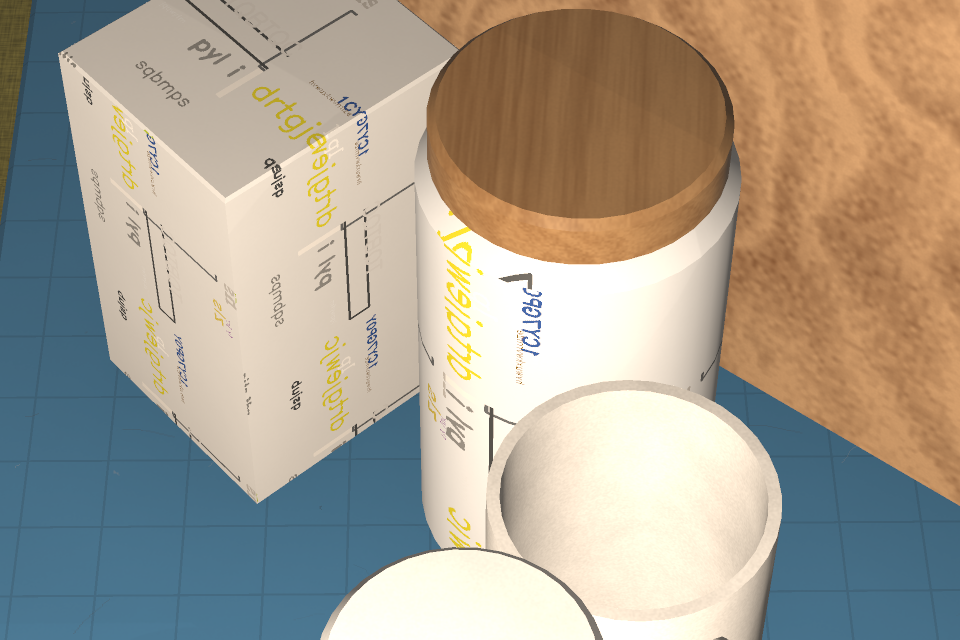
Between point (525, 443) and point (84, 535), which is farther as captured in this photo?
point (84, 535)

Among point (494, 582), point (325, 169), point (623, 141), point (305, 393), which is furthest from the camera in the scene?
point (305, 393)

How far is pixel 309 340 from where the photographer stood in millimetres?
668

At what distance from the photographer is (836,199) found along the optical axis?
65.2cm

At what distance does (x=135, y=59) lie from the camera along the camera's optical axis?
0.635m

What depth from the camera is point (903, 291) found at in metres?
0.658

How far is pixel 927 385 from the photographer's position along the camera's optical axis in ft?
2.219

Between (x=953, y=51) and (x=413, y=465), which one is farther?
(x=413, y=465)

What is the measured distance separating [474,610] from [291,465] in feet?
0.557

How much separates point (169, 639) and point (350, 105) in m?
0.151

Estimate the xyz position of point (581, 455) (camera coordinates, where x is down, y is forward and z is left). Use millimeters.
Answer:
(32, 612, -24)

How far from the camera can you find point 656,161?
1.884 feet

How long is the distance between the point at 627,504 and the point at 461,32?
152mm

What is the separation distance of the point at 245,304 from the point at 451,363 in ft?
0.186

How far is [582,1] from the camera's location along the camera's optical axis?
0.667 metres

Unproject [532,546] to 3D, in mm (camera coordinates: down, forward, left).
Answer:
(55, 628, -13)

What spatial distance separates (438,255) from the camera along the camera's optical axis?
592 millimetres

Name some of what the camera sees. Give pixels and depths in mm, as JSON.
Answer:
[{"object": "box", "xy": [257, 215], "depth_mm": 618}]
